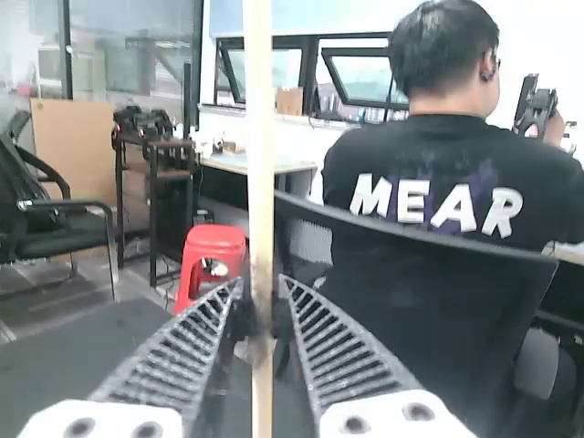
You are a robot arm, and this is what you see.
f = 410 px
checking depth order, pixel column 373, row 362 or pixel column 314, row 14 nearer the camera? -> Pixel column 373, row 362
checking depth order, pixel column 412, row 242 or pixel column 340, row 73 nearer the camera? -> Pixel column 412, row 242
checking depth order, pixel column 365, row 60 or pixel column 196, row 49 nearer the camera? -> Pixel column 365, row 60
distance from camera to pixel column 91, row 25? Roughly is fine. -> 8 ft
